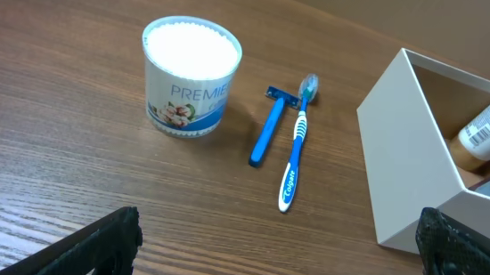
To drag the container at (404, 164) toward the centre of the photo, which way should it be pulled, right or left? Left
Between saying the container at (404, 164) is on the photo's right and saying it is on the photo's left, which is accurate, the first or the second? The first
